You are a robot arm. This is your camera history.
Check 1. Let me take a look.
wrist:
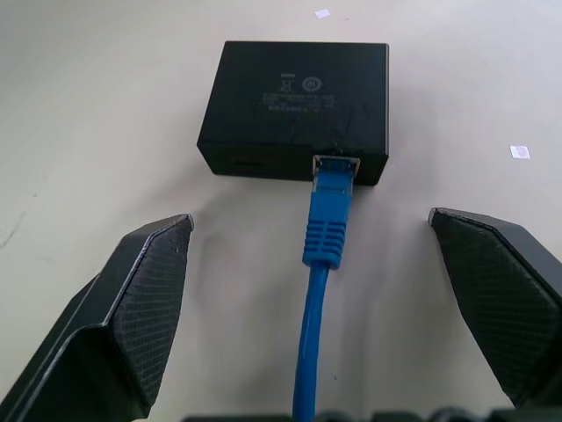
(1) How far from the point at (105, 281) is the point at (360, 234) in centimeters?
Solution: About 7 cm
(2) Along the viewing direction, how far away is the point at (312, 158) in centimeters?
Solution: About 10 cm
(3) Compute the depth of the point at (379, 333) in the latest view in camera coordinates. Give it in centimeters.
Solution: About 9 cm
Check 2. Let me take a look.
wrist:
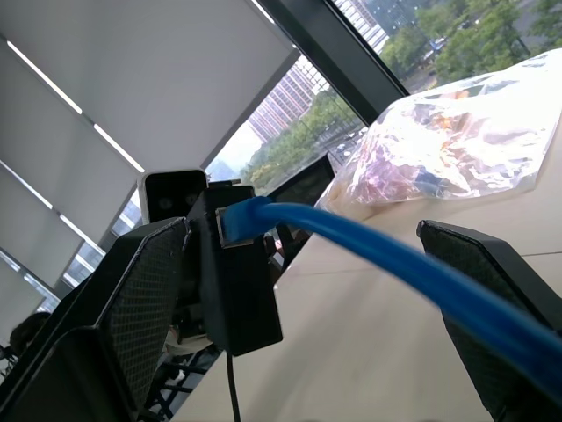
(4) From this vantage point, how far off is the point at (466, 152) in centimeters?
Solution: About 40 cm
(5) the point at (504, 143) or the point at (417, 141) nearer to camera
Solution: The point at (504, 143)
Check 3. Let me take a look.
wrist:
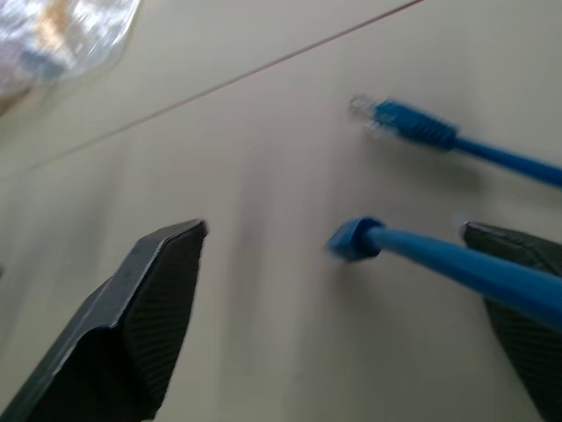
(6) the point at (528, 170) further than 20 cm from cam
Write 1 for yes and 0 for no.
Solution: 0
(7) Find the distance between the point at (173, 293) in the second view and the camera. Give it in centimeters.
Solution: About 9 cm
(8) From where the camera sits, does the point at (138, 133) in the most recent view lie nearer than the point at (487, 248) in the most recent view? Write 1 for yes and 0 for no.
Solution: 0
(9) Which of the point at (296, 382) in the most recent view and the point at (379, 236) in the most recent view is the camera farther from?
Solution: The point at (296, 382) in the most recent view
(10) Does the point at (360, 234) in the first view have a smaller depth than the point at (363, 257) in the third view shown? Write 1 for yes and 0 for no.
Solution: 0
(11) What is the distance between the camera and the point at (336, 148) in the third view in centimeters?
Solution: About 13 cm
